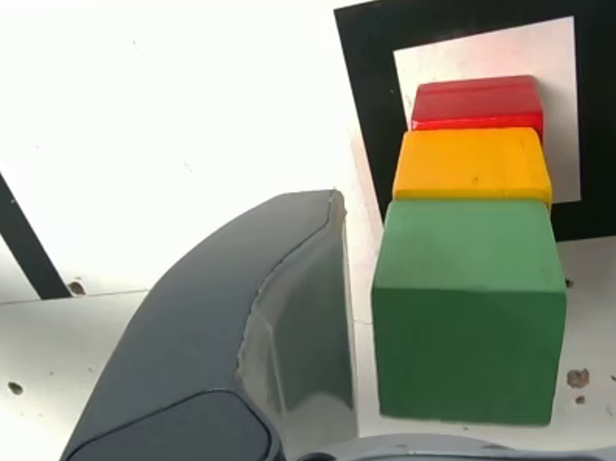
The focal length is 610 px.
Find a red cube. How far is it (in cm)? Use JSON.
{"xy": [481, 103], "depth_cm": 19.4}
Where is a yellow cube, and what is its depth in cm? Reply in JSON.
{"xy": [446, 165], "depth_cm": 16.6}
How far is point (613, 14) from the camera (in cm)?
19.7
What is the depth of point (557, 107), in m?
0.22
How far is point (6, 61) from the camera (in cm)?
24.6
